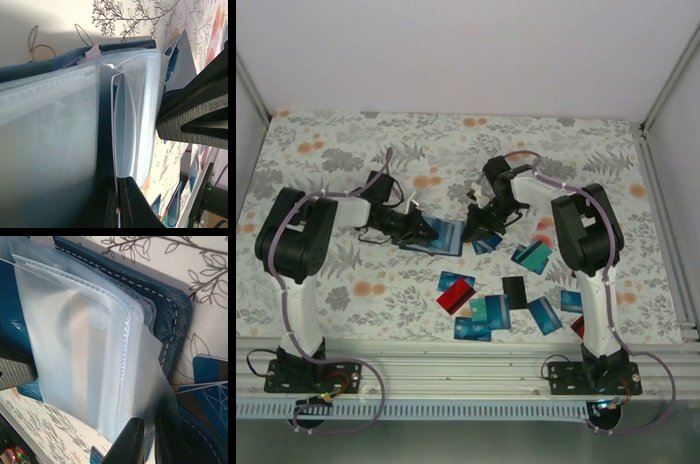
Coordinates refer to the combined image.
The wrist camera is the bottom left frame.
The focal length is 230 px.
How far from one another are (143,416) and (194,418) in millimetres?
22

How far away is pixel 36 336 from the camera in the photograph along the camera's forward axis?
109 millimetres

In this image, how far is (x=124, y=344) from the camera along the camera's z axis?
7.7cm

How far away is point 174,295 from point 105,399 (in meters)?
0.060

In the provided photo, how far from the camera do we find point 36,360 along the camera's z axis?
0.118 meters

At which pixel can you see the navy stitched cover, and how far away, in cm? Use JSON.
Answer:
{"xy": [172, 309], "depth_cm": 6.3}

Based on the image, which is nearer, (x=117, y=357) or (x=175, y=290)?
(x=175, y=290)

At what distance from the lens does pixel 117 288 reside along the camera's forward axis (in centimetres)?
7.1

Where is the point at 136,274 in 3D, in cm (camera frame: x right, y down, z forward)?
(0.7, -2.3, 6.9)

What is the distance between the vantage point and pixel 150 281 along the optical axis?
6.5 centimetres

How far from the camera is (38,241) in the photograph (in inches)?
3.56

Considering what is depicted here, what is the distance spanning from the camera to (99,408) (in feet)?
0.368

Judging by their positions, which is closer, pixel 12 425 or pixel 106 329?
pixel 106 329

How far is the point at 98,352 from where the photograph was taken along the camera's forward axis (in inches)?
3.50

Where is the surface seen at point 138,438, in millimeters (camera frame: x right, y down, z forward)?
(8, 29, 73)

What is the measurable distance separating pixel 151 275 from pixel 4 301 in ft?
0.221

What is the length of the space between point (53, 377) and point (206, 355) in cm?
8.3
